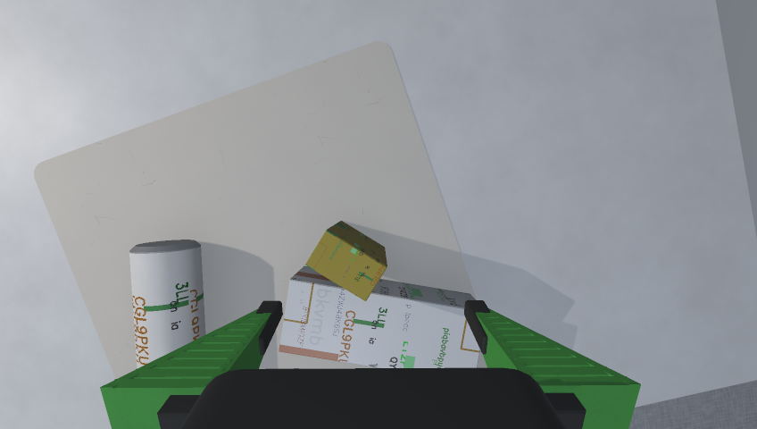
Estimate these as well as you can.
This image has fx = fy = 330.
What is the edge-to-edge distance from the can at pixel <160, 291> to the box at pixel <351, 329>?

77 mm.

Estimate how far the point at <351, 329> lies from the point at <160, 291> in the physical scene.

159 mm.

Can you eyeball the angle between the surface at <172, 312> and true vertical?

54°.

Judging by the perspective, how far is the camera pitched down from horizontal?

87°.

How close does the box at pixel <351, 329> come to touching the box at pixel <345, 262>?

5 mm.

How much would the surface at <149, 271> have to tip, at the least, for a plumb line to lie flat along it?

86°.

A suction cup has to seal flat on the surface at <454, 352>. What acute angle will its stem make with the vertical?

0°.

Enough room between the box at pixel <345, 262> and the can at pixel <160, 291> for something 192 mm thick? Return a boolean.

False

